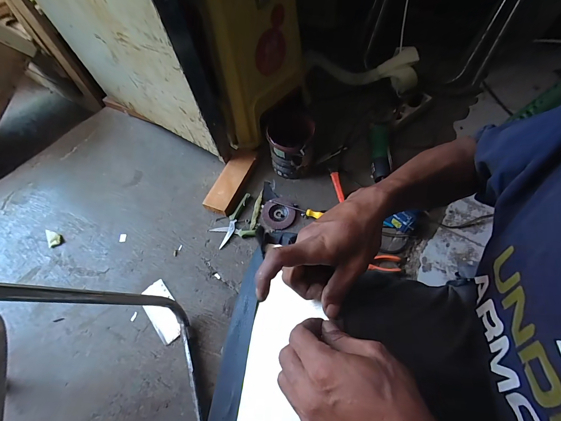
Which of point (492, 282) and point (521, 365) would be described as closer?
point (521, 365)

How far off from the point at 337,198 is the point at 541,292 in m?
0.596

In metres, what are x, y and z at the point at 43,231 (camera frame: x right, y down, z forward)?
(-0.709, 0.062, 0.806)

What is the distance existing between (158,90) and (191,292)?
1.810 ft

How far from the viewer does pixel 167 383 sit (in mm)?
605

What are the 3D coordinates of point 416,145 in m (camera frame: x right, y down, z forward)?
(0.461, -0.221, 0.911)

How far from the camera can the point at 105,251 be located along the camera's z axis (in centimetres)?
76.6

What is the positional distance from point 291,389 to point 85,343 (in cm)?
65.9

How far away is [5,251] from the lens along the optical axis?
0.786m

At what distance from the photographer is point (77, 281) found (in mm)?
729

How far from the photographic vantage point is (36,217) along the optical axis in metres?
0.835

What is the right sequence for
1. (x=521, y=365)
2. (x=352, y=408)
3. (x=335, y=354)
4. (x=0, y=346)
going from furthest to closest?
(x=0, y=346), (x=521, y=365), (x=335, y=354), (x=352, y=408)

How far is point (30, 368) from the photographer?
0.625 metres

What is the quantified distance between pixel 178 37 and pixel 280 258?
0.588 meters

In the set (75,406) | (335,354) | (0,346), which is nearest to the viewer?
(335,354)

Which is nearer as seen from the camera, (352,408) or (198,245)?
(352,408)

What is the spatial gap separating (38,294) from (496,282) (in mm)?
588

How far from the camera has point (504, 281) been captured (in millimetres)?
290

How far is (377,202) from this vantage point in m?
0.292

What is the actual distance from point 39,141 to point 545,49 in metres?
2.101

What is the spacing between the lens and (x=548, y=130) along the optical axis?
26.1 cm

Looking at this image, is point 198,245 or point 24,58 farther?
point 24,58

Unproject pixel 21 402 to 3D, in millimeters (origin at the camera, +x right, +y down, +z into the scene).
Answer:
(-567, 419, 589)
